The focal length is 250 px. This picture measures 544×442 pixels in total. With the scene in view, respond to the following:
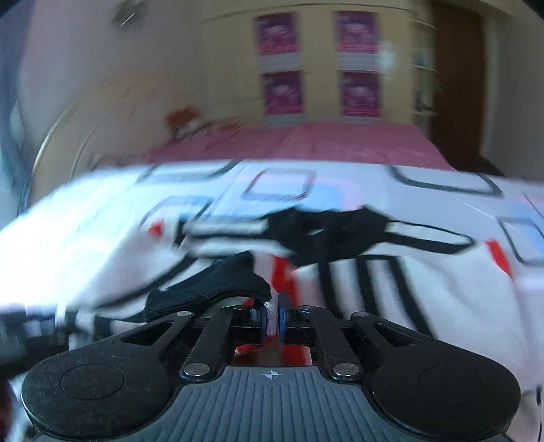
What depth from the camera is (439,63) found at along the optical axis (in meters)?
1.87

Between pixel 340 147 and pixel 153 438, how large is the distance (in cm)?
136.8

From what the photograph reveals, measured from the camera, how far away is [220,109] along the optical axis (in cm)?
237.9

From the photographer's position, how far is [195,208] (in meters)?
0.40

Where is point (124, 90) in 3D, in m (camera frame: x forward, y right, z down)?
(1.221, -0.946, -0.923)

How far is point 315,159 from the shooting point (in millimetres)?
1129

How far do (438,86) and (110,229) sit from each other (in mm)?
3185

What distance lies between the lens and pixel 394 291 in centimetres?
21.5

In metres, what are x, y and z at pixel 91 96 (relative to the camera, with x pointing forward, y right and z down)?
(0.990, -1.017, -0.780)

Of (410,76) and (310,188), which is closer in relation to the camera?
(310,188)

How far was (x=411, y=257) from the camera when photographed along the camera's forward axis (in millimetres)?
244

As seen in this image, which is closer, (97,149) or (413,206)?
(413,206)

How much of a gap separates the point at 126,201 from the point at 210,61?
2.34 meters

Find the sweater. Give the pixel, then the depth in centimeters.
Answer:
(425, 272), 22.3 centimeters

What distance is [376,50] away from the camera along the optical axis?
171.9 cm

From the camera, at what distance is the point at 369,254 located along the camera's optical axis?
263 mm

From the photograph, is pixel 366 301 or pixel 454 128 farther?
pixel 454 128

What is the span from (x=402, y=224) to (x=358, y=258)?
3.75 inches
